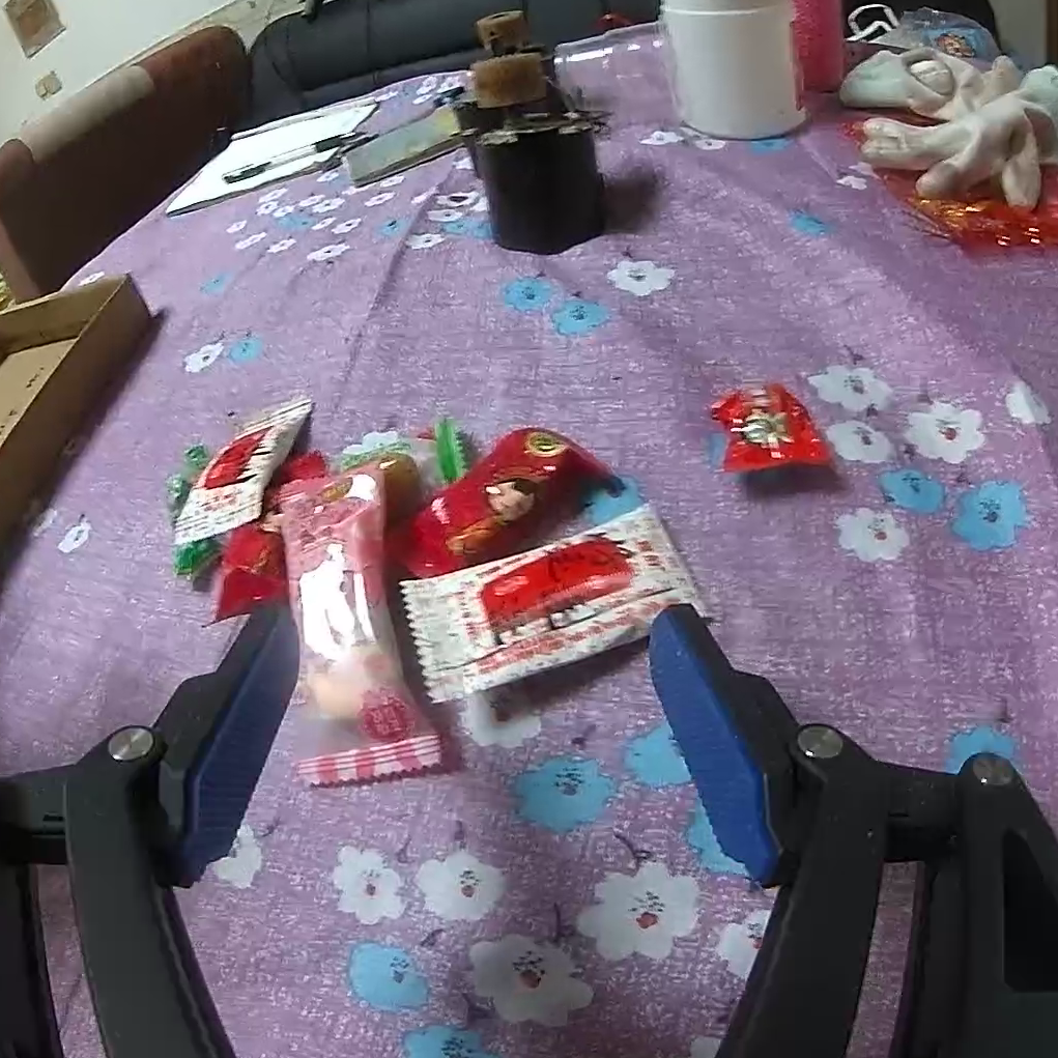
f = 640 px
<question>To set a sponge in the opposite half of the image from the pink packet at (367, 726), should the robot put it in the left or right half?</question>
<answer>Right.</answer>
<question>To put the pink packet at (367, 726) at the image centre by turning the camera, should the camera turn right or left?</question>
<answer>Left.</answer>
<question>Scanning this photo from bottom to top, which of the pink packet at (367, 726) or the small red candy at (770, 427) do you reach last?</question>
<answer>The small red candy.</answer>
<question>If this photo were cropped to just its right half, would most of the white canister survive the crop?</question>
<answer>Yes.</answer>
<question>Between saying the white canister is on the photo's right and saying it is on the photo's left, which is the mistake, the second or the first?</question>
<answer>The second.</answer>
